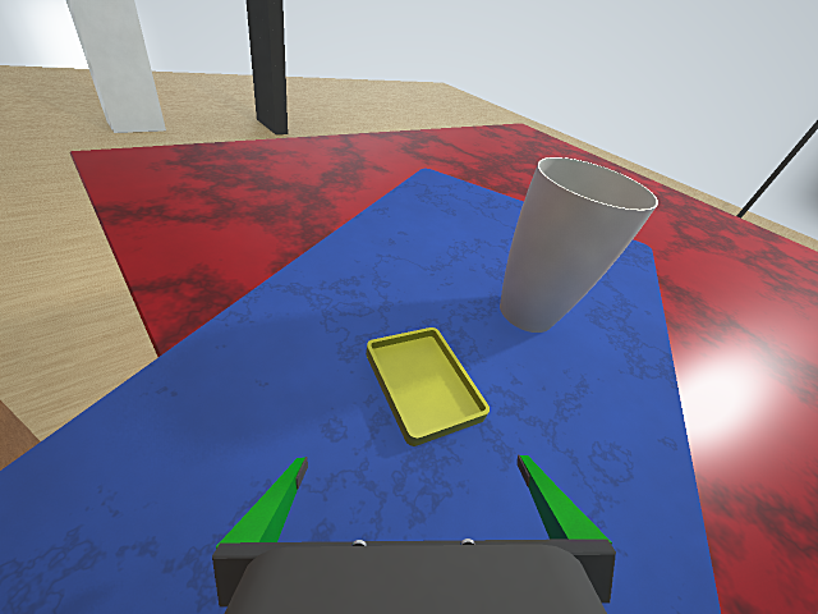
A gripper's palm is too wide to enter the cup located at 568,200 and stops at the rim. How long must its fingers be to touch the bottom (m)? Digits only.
0.138
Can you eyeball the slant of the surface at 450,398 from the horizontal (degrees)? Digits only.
0
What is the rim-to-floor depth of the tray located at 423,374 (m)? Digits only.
0.008
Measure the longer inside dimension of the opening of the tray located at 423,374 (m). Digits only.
0.083
